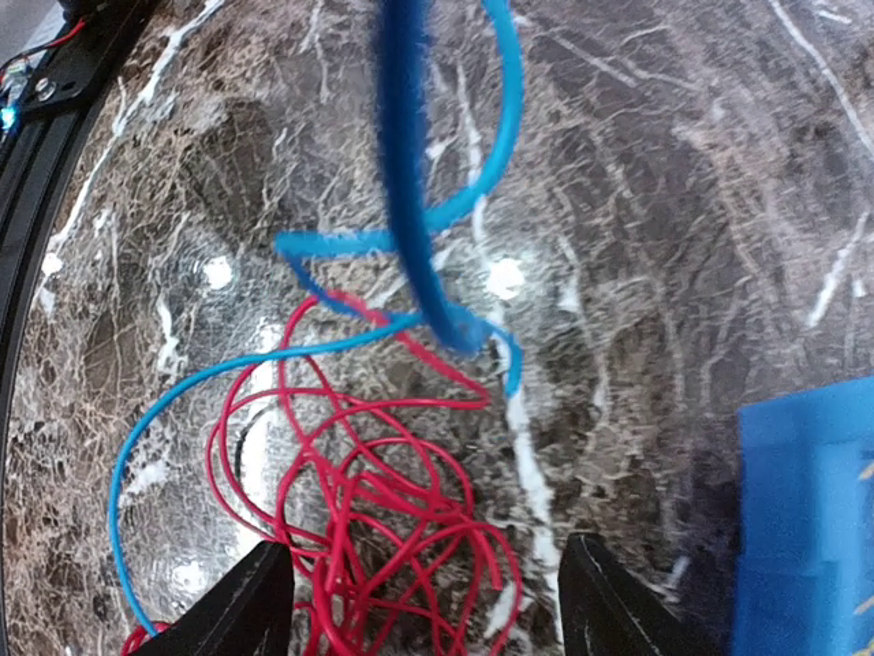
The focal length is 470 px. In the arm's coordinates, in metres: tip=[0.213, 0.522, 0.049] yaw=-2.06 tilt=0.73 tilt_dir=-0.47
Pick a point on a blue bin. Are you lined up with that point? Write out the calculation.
Blue bin: pixel (811, 433)
Going straight down, the gripper lands at: (428, 543)
Offset right in the image ≈ 0.084 m
Offset up in the image ≈ 0.022 m
Image right, in the arm's axes = (cos(yaw), sin(yaw)) = (cos(-2.06), sin(-2.06)) = (-0.470, -0.883)
Image up, in the arm's axes = (-sin(yaw), cos(yaw)) = (0.883, -0.470)
Move = offset right · image right + offset up · image up = 0.084 · (-0.470, -0.883) + 0.022 · (0.883, -0.470) = (-0.020, -0.085) m
Goal = tip + move = (0.213, 0.522) + (-0.020, -0.085) = (0.193, 0.437) m
Distance to move = √((-0.020)² + (-0.085)²) = 0.087 m
Lined up (within 0.02 m)? 0.087 ≥ 0.02, so no
